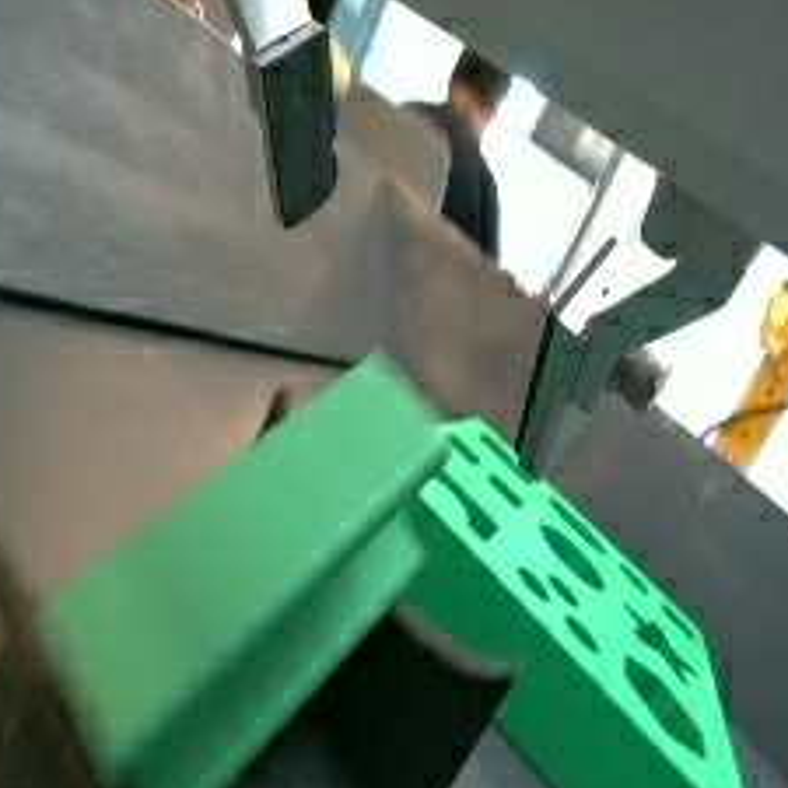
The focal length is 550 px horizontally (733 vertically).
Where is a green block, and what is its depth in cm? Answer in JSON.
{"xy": [187, 649], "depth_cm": 11.5}
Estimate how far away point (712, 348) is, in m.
1.564
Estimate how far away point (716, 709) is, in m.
0.335
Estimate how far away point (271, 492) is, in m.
0.138
